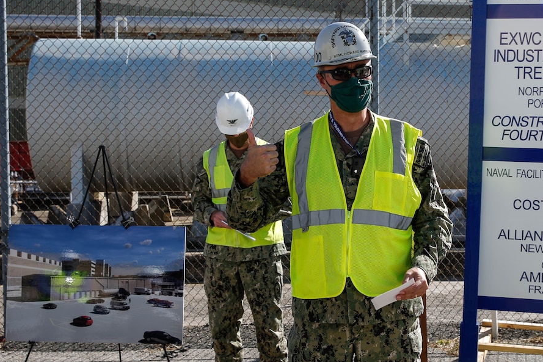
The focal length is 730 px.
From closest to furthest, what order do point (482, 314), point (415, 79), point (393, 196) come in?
point (393, 196) < point (482, 314) < point (415, 79)

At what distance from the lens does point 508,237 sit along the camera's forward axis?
438 centimetres

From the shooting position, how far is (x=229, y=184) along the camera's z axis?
4706 mm

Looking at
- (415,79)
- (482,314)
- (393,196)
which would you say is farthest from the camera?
(415,79)

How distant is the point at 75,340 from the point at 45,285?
37cm

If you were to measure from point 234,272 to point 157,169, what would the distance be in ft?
22.6

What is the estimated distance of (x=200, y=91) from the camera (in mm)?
10986

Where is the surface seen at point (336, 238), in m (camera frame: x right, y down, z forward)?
(0.26, 0.23, 2.92)

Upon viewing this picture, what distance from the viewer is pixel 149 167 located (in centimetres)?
1137

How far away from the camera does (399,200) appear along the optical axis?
9.57ft

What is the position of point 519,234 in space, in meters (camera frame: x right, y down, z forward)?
(1.52, 0.32, 4.36)

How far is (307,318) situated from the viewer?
2.95 metres

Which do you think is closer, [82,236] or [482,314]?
[82,236]

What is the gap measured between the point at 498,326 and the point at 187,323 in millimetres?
2940

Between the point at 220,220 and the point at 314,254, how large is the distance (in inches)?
63.1

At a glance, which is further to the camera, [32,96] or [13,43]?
[13,43]

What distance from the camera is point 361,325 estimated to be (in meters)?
2.86

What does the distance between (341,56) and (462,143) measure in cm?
818

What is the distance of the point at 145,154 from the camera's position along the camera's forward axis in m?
11.3

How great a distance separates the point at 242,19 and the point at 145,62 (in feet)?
16.9

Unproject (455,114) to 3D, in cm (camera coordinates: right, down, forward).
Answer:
(266, -97, 1044)

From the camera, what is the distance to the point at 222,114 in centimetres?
449

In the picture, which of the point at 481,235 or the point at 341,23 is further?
the point at 481,235
